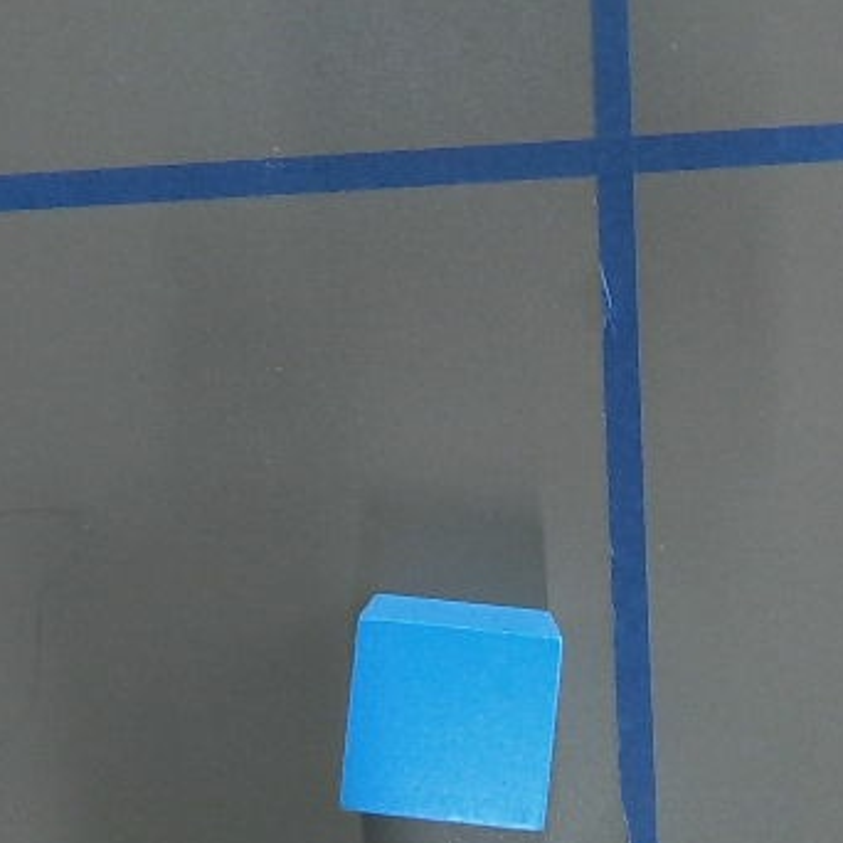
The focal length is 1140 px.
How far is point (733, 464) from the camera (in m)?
0.319
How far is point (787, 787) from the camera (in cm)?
32.4
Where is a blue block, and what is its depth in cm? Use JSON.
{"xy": [454, 679], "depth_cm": 27.8}
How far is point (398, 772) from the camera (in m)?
0.280
